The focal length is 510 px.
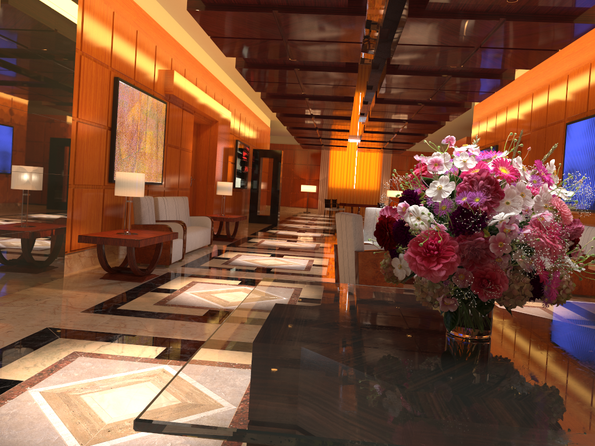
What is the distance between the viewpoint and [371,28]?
9.19 meters

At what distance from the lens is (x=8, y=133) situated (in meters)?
4.83

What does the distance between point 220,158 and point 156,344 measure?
942cm

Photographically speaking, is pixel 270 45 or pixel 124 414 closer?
pixel 124 414

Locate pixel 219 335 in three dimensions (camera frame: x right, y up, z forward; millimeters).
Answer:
(-227, -387, 1496)

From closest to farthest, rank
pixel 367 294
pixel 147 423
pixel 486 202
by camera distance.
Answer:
pixel 147 423 < pixel 486 202 < pixel 367 294

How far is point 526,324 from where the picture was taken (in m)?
1.87

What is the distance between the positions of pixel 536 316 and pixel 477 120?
13545mm

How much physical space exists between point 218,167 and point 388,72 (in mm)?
5405

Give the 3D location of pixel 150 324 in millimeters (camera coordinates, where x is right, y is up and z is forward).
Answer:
(-1214, -1010, 4243)

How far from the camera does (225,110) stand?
1303 centimetres

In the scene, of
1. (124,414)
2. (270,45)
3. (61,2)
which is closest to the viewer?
(124,414)

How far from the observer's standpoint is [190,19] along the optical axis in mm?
9390

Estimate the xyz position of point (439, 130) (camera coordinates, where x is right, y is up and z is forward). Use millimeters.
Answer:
(6153, 3122, 22301)

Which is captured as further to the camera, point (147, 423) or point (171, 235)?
point (171, 235)

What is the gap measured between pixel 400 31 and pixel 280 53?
1978mm

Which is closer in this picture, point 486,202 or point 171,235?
point 486,202

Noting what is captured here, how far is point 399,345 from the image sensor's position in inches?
59.3

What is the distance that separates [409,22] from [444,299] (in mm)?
5380

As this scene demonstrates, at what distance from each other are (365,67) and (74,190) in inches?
310

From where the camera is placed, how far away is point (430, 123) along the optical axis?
14.5 meters

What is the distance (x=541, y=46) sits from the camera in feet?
22.2

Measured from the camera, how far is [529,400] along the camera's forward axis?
1.14 m
